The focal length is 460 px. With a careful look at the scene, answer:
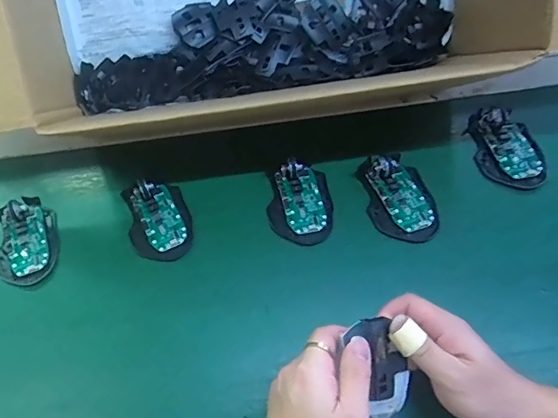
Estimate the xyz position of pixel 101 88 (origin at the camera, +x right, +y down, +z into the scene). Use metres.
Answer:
(-0.239, -0.161, 0.598)

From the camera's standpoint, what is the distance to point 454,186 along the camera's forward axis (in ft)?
1.867

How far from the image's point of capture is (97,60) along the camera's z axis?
1.962 feet

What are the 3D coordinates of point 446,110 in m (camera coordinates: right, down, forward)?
(0.218, -0.130, 0.644)

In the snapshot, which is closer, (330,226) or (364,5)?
(330,226)

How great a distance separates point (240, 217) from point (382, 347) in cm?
23.2

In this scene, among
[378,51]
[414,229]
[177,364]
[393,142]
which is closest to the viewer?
[177,364]

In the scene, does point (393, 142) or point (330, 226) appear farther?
point (393, 142)

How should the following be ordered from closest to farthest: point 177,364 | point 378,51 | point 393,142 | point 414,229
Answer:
point 177,364, point 414,229, point 378,51, point 393,142

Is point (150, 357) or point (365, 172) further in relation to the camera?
point (365, 172)

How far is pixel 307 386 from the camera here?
34.8 centimetres

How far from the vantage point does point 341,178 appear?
0.574 m

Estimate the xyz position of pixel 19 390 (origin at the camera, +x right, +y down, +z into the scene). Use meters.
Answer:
(-0.271, 0.190, 0.450)

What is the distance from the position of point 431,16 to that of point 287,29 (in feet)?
0.620

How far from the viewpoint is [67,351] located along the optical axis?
47.0 centimetres

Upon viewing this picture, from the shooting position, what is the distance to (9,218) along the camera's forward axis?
52.9 centimetres

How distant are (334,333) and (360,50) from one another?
0.378m

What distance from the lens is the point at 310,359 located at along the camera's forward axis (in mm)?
368

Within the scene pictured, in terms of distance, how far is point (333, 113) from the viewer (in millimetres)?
619

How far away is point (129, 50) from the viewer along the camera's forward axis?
60.1 cm

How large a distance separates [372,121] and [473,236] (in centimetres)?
20.8

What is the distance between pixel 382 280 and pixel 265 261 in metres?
0.129

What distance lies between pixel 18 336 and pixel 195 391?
0.687 ft
